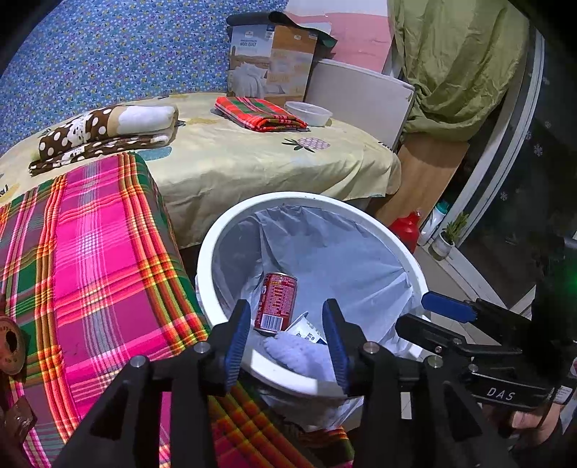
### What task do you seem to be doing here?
Putting trash in a bin

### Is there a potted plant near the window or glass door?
Yes, a small one.

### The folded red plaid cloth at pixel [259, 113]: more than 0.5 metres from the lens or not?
yes

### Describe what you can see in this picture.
Black gripper fingers reach over a round white bin lined with a pale bag and holding a can and some other items, beside a bright plaid cloth and a bed with a yellowish sheet.

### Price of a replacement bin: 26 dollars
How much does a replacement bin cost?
26 dollars

